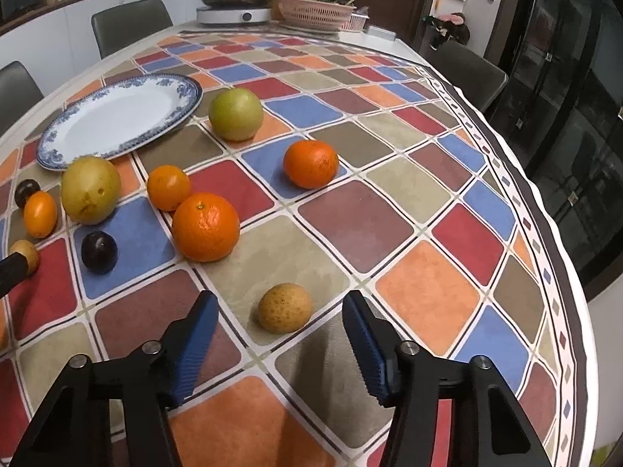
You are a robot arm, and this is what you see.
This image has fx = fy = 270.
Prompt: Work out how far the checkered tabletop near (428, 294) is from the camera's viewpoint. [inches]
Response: 6.0 inches.

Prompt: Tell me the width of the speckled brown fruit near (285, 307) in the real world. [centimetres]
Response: 2.9 centimetres.

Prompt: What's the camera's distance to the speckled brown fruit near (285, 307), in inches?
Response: 4.8 inches.

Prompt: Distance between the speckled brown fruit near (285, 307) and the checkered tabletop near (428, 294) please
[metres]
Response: 0.101 metres.

